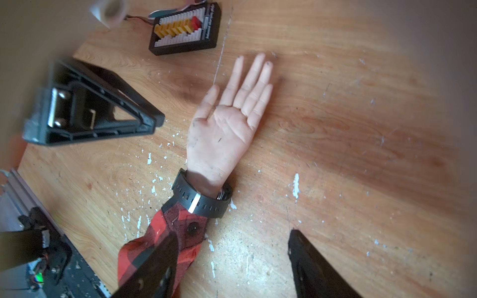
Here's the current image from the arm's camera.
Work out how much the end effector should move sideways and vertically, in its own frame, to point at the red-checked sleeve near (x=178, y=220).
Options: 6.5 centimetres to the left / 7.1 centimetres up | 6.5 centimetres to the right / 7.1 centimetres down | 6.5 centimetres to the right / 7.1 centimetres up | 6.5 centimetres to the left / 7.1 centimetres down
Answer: 6.5 centimetres to the left / 7.1 centimetres down
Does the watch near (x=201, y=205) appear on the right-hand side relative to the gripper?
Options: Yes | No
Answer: No
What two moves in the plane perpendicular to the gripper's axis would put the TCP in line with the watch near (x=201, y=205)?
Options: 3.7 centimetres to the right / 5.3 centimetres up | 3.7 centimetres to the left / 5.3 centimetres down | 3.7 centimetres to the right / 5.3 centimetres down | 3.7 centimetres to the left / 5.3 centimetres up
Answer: 3.7 centimetres to the left / 5.3 centimetres down
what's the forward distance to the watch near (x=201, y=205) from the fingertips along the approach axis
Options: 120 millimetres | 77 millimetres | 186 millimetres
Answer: 77 millimetres
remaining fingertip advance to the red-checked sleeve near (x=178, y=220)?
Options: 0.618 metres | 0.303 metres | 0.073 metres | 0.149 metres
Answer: 0.073 metres
